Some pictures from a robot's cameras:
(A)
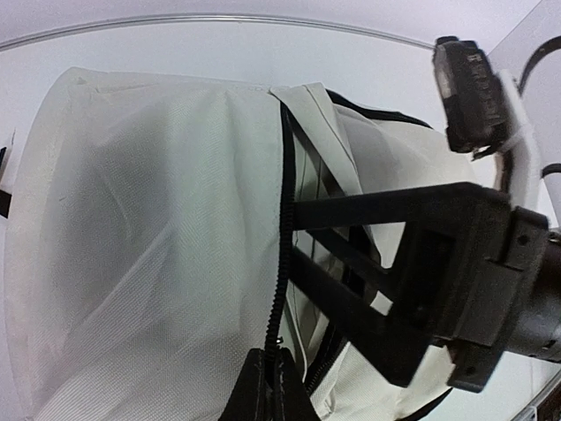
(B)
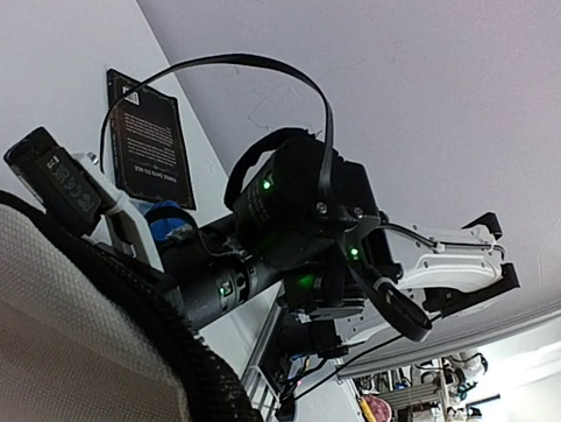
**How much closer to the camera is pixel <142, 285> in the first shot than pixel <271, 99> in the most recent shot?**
58.8 centimetres.

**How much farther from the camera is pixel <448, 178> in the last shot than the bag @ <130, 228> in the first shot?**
55.4 centimetres.

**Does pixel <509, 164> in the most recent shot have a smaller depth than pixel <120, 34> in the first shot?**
No.

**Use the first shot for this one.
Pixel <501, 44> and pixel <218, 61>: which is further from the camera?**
Pixel <501, 44>.

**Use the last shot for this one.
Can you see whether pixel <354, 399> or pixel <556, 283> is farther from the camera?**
Pixel <354, 399>.

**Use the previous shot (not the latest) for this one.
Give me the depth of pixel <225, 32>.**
39.4 centimetres.

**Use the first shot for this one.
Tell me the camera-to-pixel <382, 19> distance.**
49.4 centimetres.

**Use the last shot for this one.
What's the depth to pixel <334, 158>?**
22.0 centimetres.

